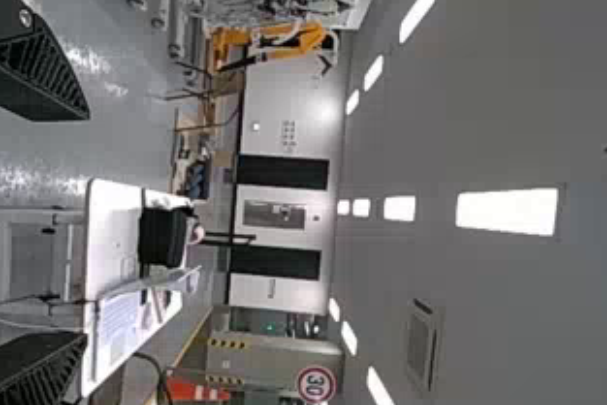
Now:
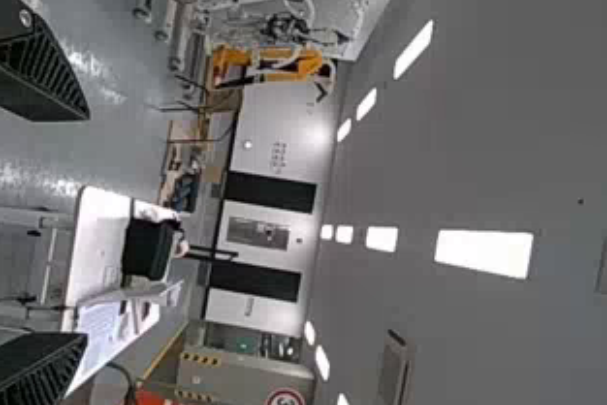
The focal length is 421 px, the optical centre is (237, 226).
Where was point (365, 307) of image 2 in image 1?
[388, 279]
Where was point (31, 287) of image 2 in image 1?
[54, 285]
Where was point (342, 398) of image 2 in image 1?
[371, 371]
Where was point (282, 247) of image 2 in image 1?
[299, 226]
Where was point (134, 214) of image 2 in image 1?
[146, 203]
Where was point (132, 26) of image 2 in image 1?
[128, 15]
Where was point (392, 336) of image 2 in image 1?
[417, 305]
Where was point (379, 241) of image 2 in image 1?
[397, 211]
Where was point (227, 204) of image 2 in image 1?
[241, 188]
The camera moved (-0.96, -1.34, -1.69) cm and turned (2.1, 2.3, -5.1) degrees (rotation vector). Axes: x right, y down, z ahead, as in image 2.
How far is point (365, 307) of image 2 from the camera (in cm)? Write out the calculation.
Same point in image 1: (388, 279)
Lens distortion: small
Without the rotation = (388, 279) rotated by (-2.1, -2.3, 5.1) degrees = (364, 306)
Disparity in x = 364 - 365 = -1 px, too small to triangulate
Estimated depth ≈ 526.7 cm
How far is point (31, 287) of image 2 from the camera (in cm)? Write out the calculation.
Same point in image 1: (54, 285)
Lens distortion: small
Without the rotation = (54, 285) rotated by (-2.1, -2.3, 5.1) degrees = (27, 284)
Disparity in x = 27 - 31 = -4 px, too small to triangulate
Estimated depth ≈ 222.6 cm
